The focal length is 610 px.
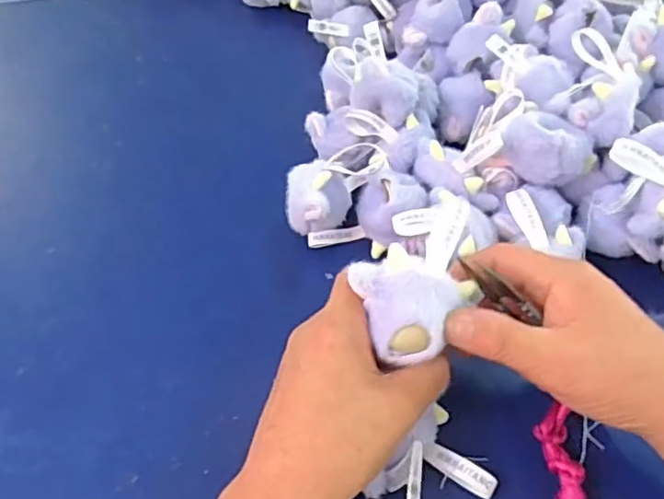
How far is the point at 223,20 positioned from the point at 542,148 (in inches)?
15.74

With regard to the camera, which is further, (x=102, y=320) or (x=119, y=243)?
(x=119, y=243)

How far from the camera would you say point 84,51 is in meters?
0.625

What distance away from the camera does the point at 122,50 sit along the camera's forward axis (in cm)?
61.5

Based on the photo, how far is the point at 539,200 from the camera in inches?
16.31

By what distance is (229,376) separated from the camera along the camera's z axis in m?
0.388

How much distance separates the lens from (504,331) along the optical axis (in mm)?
294

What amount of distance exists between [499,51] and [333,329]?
0.273 meters

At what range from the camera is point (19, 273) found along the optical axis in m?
0.447

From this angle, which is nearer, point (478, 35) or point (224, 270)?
point (224, 270)

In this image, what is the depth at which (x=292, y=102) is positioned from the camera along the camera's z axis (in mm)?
551

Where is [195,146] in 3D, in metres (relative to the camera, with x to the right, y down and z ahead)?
(-0.117, -0.088, 0.519)

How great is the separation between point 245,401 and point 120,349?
95mm

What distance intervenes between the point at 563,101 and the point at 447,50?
0.126 m

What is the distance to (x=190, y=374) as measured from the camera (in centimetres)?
38.9

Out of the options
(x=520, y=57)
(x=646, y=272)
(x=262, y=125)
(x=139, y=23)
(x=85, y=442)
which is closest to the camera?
(x=85, y=442)

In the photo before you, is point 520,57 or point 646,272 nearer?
point 646,272

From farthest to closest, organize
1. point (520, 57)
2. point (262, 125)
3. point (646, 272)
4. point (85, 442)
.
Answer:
point (262, 125) → point (520, 57) → point (646, 272) → point (85, 442)

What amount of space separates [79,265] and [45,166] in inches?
4.86

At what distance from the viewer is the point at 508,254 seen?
0.330 meters

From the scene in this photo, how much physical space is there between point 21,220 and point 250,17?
1.060 feet

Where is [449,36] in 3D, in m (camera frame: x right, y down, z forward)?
(0.099, -0.180, 0.513)

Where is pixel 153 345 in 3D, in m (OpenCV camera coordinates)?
(-0.119, 0.064, 0.404)
